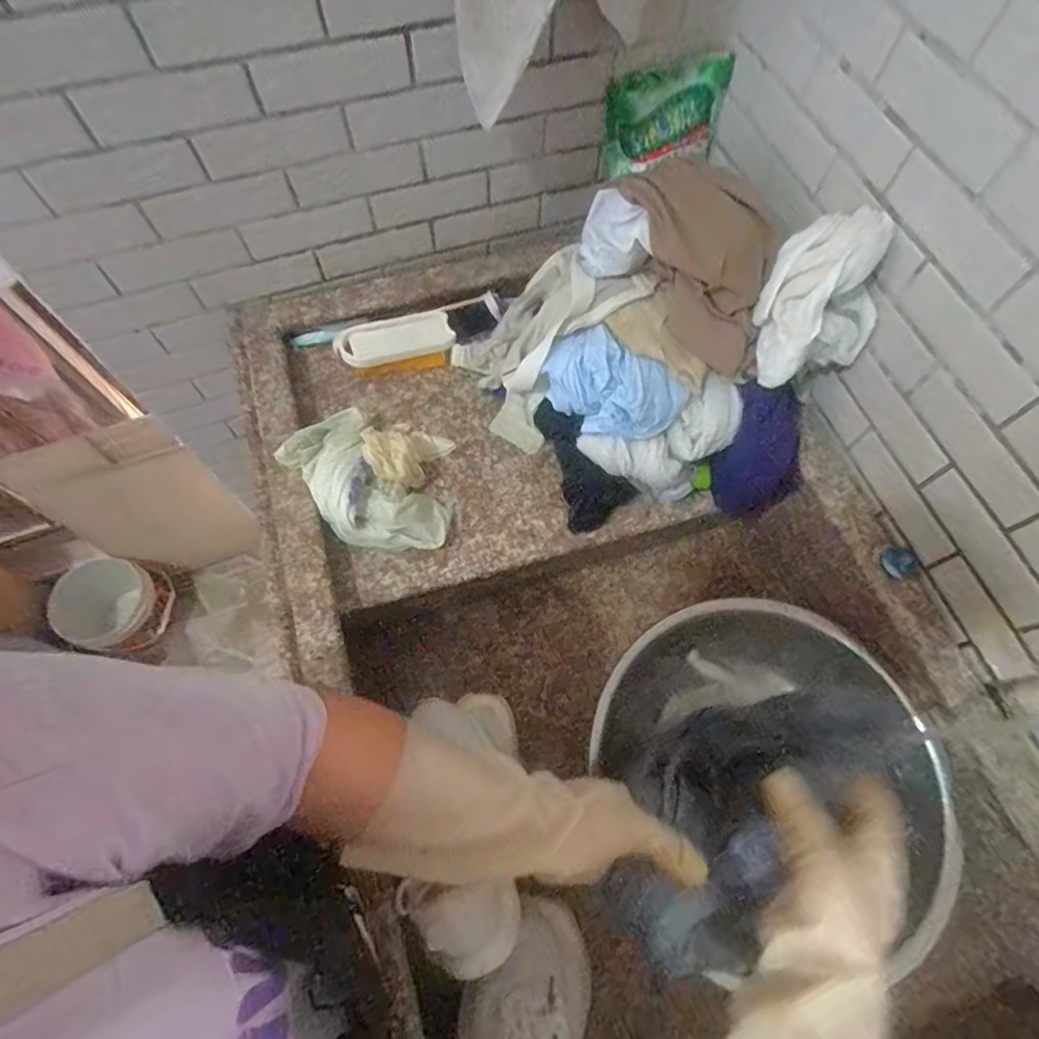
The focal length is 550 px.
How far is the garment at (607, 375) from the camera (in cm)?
59.9
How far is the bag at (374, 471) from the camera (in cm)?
62.3
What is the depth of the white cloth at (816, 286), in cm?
53.3
